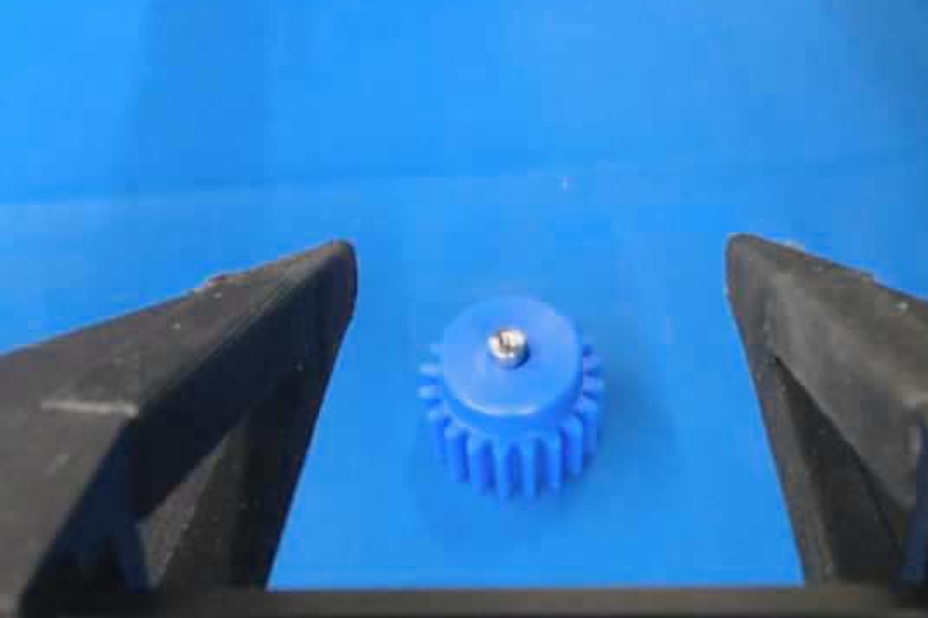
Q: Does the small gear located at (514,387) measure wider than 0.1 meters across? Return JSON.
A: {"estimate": false}
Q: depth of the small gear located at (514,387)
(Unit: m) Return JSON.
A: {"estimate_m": 0.371}
